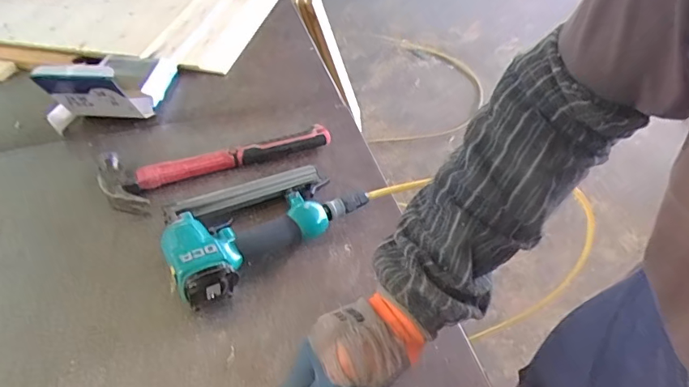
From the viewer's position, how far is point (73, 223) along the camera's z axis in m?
0.64

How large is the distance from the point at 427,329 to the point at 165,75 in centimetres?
64.8

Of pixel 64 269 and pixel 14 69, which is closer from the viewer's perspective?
pixel 64 269

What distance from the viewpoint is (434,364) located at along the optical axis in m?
0.52

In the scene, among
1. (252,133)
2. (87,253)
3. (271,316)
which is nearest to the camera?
(271,316)

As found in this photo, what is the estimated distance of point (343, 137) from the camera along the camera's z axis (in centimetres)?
78.1

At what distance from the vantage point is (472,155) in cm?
41.2

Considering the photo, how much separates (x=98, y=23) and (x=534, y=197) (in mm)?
1029

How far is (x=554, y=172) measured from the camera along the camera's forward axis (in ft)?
1.28

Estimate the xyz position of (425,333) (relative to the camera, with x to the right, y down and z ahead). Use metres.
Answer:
(0.073, 0.128, 0.437)

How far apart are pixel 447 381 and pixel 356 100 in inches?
66.00

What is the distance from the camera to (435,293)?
0.41 m

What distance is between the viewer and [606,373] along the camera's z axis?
1.563 ft

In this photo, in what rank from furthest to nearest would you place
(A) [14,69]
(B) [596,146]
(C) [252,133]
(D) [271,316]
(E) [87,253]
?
(A) [14,69] > (C) [252,133] > (E) [87,253] > (D) [271,316] > (B) [596,146]

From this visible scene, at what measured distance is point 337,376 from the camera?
0.40 m

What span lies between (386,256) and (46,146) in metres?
0.60

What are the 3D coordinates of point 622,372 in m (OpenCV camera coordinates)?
(0.255, 0.164, 0.441)

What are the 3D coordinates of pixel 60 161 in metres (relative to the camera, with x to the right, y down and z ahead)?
(-0.433, -0.049, 0.734)

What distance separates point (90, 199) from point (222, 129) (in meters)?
0.23

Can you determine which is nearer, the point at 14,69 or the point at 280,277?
the point at 280,277

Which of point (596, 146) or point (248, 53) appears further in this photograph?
point (248, 53)

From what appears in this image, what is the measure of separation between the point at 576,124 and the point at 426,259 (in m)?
0.16

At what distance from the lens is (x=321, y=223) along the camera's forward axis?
61.9 cm
